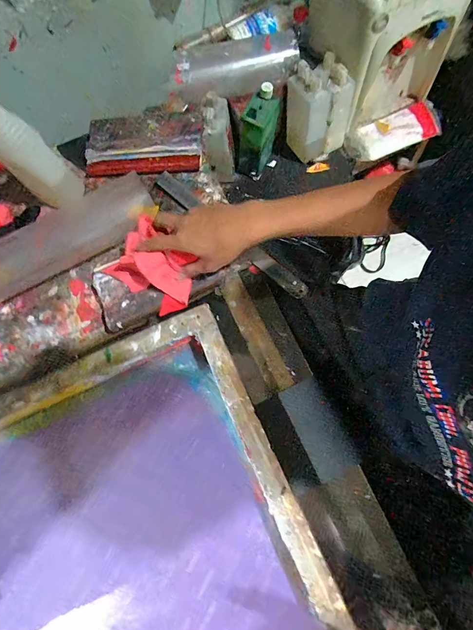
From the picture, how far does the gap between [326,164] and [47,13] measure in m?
0.682

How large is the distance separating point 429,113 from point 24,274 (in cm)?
101.4

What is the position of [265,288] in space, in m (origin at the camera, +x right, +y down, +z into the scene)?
(0.045, -0.041, 0.506)

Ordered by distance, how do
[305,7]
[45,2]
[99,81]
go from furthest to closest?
1. [99,81]
2. [305,7]
3. [45,2]

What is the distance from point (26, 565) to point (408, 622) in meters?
0.457

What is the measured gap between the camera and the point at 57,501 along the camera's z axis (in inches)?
17.37

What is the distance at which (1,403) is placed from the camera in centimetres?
44.4

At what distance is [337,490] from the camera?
41.8cm

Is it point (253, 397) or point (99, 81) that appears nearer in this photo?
point (253, 397)

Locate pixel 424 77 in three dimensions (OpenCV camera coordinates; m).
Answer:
(0.465, -0.589, 0.785)

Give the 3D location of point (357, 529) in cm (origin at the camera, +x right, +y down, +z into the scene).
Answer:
(14.8, 26.1, 40.3)

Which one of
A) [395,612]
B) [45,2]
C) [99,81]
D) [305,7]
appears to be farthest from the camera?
[99,81]

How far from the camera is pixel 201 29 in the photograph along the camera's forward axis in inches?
28.80

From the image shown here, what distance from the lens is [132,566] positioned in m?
0.411

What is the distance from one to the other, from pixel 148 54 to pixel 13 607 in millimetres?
1044

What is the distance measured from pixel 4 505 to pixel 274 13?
1.029 m

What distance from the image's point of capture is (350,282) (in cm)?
113.8

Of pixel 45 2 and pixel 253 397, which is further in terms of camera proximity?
pixel 45 2

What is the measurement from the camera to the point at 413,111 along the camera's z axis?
2.699 ft

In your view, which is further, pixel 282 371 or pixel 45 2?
pixel 45 2

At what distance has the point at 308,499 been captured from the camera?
1.369ft

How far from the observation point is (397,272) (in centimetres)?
107.3

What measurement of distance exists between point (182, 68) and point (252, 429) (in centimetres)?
71.7
